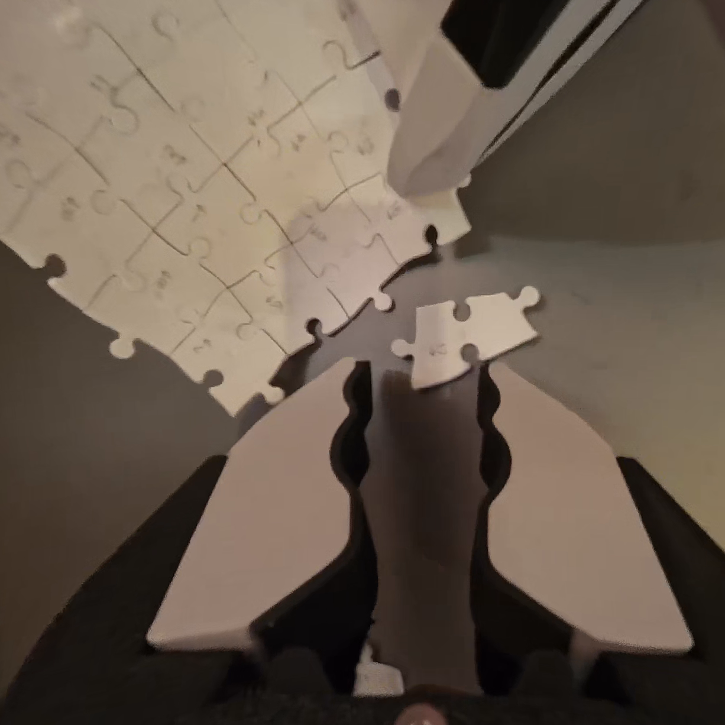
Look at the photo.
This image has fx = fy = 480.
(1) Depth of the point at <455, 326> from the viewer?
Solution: Around 5.8 inches.
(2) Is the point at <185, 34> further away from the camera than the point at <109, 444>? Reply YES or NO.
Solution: NO
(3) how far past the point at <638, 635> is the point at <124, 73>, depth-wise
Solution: The point at <124, 73> is 2.5 inches farther back.
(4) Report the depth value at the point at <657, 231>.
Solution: Close to 5.0 inches.
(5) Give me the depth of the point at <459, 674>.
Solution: Roughly 5.4 inches from the viewpoint.
